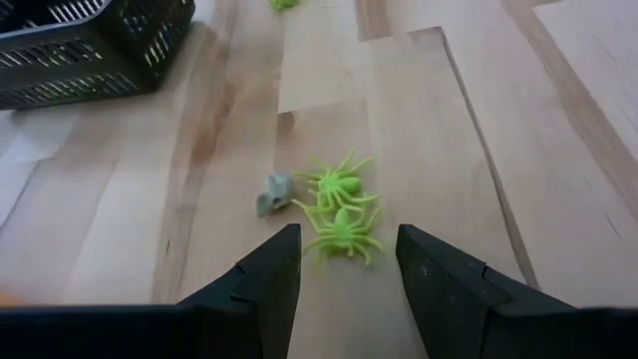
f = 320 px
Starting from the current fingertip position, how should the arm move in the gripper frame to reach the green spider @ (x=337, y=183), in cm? left by 0.4, up by 1.2, forward by 2.0
